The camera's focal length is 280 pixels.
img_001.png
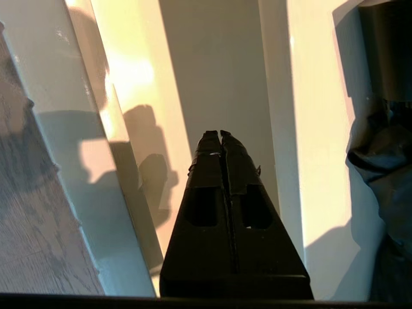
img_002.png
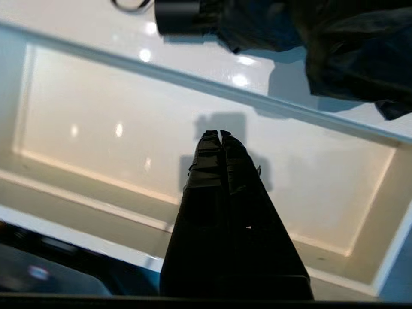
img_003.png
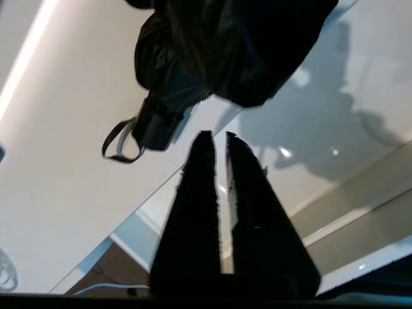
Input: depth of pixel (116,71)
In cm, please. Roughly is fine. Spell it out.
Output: Twenty-seven centimetres.
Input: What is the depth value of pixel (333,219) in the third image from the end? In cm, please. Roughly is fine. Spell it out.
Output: Fifteen centimetres.
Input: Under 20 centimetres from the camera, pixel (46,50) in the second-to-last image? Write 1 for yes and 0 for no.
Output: 0
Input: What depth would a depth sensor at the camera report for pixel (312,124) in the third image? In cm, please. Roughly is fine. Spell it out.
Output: Thirty-five centimetres.
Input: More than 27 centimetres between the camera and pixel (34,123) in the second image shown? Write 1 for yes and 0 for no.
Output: 1
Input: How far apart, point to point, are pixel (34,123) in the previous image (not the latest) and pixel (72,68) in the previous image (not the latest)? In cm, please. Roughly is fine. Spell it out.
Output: Ten centimetres.
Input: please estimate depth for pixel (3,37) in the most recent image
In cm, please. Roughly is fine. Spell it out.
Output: Twenty-eight centimetres.
